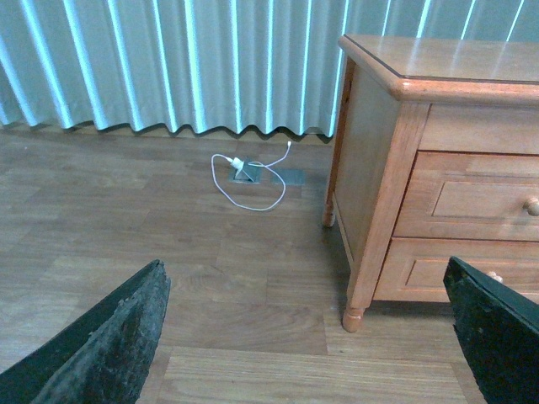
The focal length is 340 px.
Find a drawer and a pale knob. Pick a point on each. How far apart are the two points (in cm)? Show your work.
Drawer: at (461, 195), depth: about 48.6 cm
Pale knob: at (532, 204), depth: about 48.3 cm
Difference in the image plane: about 10.3 cm
Depth difference = 48.6 - 48.3 = 0.3 cm
Distance = sqrt(difference in the image plane^2 + depth difference^2) = sqrt(10.3^2 + 0.3^2) = 10.3 cm
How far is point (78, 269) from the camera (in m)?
0.83
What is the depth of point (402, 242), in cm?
53.8
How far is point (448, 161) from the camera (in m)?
0.45
